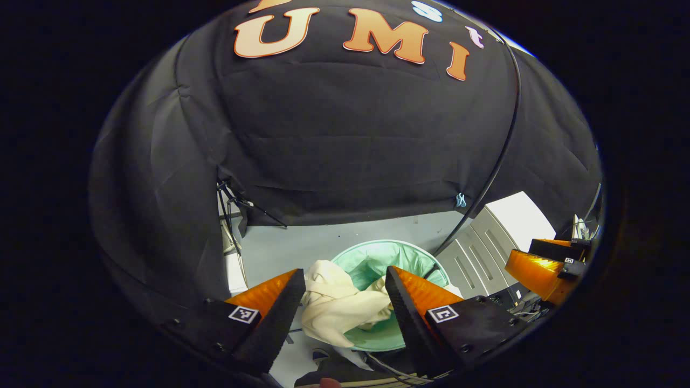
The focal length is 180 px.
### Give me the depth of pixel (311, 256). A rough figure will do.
It's 82 cm away.

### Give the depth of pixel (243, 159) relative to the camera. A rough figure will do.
It's about 68 cm away.

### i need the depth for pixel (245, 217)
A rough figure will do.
Close to 88 cm.

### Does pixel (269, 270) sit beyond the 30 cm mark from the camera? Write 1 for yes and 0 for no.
1

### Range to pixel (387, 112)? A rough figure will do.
Its depth is about 60 cm.

